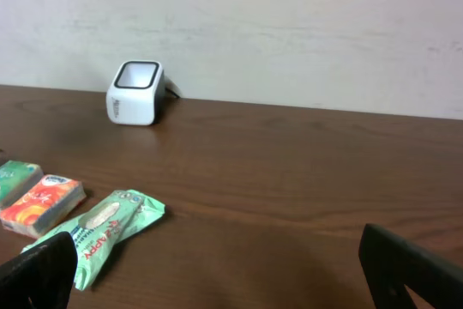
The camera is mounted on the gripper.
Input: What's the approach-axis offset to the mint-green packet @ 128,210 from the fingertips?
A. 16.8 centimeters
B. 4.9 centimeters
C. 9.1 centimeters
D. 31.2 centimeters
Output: A
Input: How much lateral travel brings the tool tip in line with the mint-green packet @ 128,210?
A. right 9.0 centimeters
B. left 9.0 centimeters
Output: B
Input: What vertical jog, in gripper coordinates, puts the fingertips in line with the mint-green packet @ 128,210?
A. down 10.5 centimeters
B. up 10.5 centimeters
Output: A
